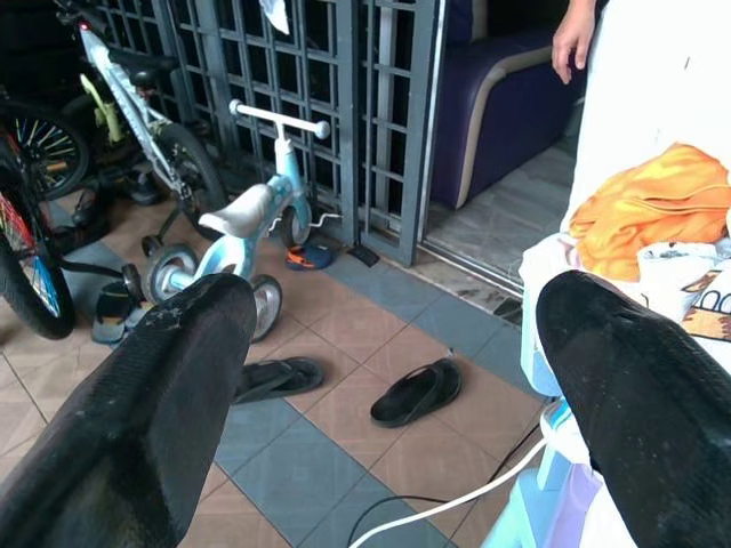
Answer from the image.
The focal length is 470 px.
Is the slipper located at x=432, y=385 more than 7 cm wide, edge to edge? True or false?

True

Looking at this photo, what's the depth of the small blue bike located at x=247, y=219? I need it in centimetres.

115.1 cm

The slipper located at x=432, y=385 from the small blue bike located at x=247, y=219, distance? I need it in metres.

0.596 m

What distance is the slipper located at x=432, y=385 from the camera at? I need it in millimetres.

1000 mm

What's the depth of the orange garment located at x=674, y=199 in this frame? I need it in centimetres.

32.0 cm

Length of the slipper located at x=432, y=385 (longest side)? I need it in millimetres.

225 mm

